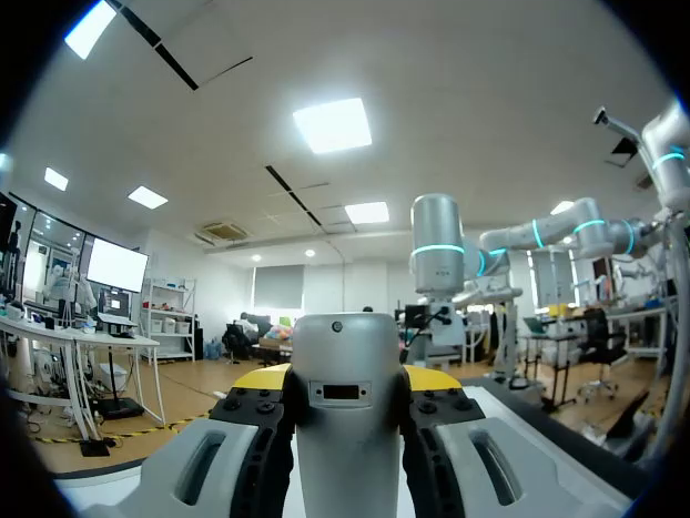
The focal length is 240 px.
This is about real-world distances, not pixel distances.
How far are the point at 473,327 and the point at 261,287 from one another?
4.776 metres

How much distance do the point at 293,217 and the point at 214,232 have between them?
1733mm

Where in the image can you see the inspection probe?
(346, 436)

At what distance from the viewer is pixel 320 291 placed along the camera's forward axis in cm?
518.6

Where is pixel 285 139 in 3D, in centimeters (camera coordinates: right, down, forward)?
(-58.6, -117.8, 204.3)

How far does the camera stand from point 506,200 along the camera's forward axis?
9.559 feet

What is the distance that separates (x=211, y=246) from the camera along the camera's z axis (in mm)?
4840

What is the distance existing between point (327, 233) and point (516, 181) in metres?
3.341

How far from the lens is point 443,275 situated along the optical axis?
0.374 meters

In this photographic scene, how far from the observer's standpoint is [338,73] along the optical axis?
135.8 cm

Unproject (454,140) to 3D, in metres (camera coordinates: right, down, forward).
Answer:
(1.093, -1.216, 1.977)

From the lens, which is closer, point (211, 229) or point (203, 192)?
point (203, 192)

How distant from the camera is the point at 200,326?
437.0 centimetres

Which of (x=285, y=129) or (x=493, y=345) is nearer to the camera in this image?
(x=285, y=129)

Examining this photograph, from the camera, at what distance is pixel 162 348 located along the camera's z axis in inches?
128.41

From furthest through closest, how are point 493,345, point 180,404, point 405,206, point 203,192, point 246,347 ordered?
1. point 246,347
2. point 405,206
3. point 203,192
4. point 493,345
5. point 180,404

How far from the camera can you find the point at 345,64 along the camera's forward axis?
1.277 m

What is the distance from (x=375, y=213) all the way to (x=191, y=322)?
4.251 m
